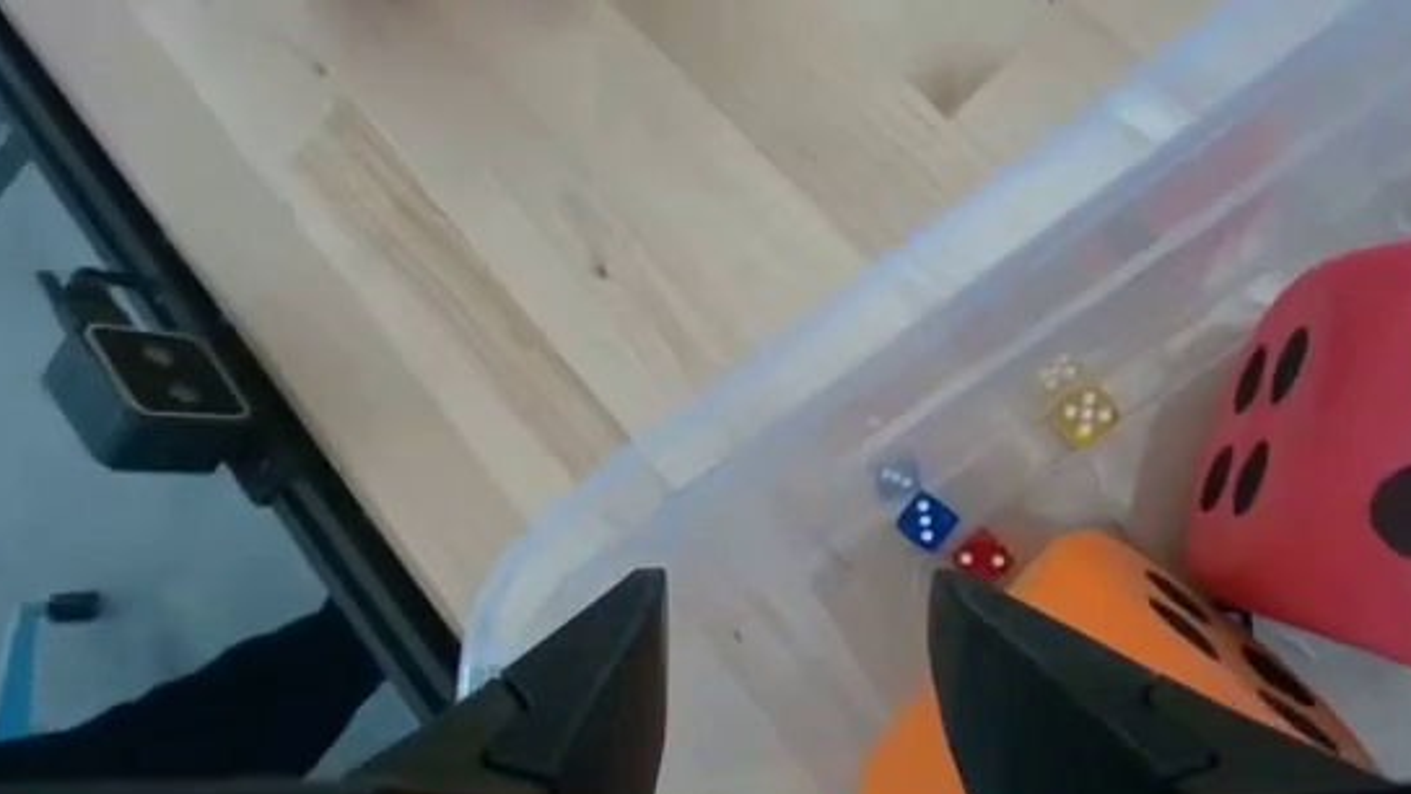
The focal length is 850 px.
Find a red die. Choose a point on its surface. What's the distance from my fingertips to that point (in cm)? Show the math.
Where the fingertips would meet: pixel (813, 607), depth ≈ 10.9 cm
Red die: pixel (1375, 517), depth ≈ 15.1 cm
Forward = object depth - fingertip depth = 15.1 - 10.9 = 4.2 cm
Right of the fingertips ≈ 10.6 cm
Down from the fingertips ≈ -0.9 cm
Total distance = √(forward² + right² + down²) = √(4.2² + 10.6² + (-0.9)²) = 11.4 cm
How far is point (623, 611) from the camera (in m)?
0.091
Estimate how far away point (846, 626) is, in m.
0.260
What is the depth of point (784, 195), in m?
0.269
